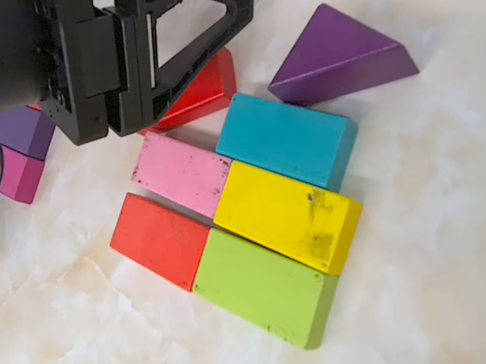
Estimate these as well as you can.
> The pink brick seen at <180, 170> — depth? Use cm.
25.8 centimetres.
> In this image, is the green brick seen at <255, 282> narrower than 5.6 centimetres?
Yes.
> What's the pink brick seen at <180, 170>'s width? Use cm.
2.8 centimetres.
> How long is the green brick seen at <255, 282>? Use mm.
62 millimetres.
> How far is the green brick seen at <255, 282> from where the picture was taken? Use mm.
220 millimetres.
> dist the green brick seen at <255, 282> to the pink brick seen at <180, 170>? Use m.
0.068 metres.
